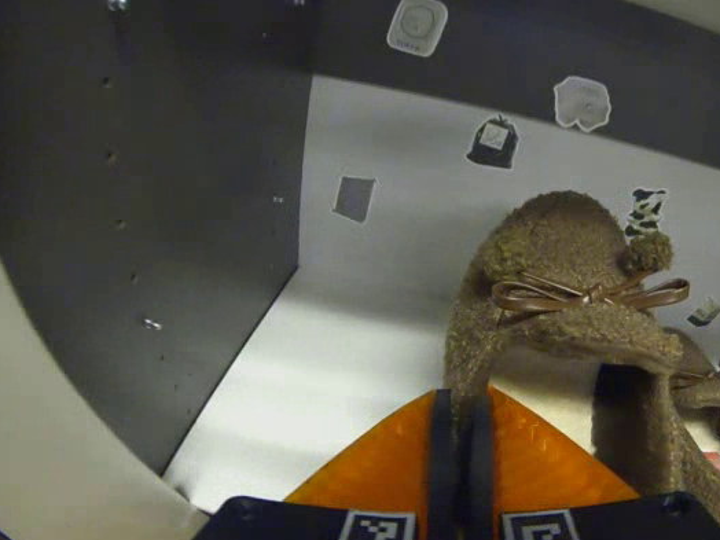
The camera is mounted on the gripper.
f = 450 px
So how far away from us is the shoe cabinet seen at column 131, row 146 in this picture?
about 6.7 inches
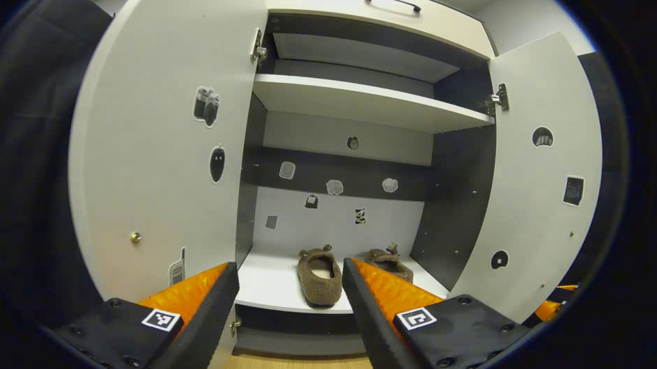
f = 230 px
So how far away from us is the cabinet seen at column 364, row 53 in this picture?
about 21.3 inches
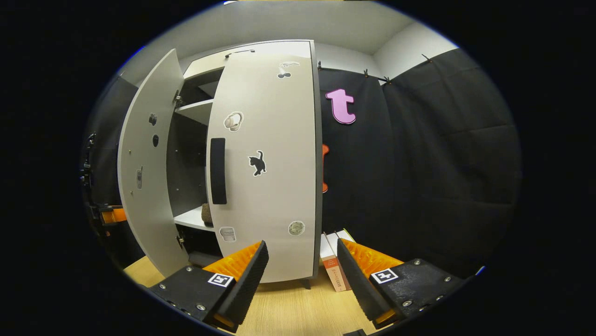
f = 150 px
So how far away from us is the surface at column 278, row 196 in this picture?
about 13.6 inches
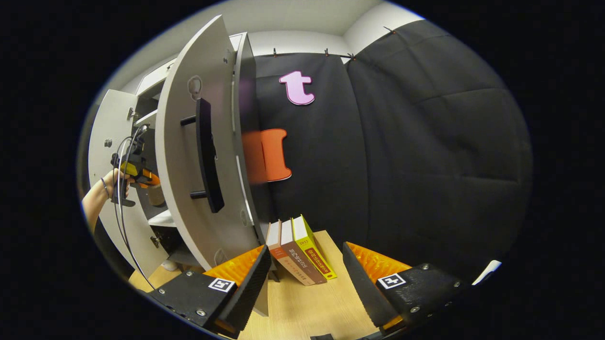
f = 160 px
So how far away from us is the surface at column 288, row 228 in this picture?
about 18.1 inches
